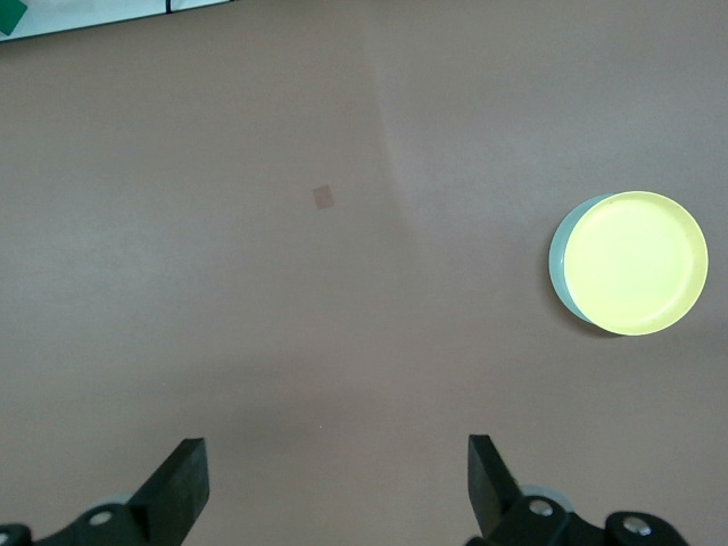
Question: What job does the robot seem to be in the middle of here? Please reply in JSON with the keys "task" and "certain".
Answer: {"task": "possibly approaching or moving away from stacked round dishes", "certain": false}

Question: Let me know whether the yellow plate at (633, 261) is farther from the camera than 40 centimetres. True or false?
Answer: True.

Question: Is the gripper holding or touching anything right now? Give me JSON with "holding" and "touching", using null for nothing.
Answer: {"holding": null, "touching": null}

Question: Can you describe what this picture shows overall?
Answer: The camera looks down on a mostly bare, grayish-beige surface, with two black gripper fingers reaching in from the bottom edge. On the right, a round yellow dish or lid sits on top of a light blue one. Part of something pale with a green patch shows in the top left corner.

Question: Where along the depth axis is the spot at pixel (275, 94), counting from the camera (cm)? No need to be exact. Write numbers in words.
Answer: Sixty centimetres.

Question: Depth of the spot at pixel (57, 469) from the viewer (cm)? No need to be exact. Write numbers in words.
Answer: Sixty-two centimetres.

